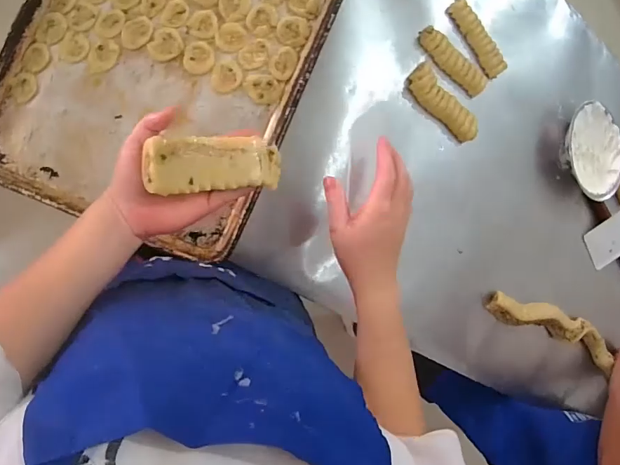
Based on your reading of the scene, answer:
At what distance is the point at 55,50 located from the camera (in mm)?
483

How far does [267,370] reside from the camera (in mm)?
269

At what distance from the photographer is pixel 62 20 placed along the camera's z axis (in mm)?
478

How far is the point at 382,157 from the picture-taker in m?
0.450

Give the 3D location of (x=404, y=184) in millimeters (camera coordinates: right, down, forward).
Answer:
(103, -53, 457)

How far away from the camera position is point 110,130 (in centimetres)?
52.0

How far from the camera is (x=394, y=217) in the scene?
0.440m

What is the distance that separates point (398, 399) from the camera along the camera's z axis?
427mm

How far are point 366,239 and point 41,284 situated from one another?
0.310 metres

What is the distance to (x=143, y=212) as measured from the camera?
375mm

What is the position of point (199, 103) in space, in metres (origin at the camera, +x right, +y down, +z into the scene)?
(-0.143, -0.174, 0.543)

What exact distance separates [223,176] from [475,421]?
0.675 metres

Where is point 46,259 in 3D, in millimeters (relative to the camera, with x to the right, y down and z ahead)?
(-226, 21, 321)

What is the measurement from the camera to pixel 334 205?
44.7cm

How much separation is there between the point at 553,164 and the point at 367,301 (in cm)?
57.4

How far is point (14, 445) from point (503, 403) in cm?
79.9
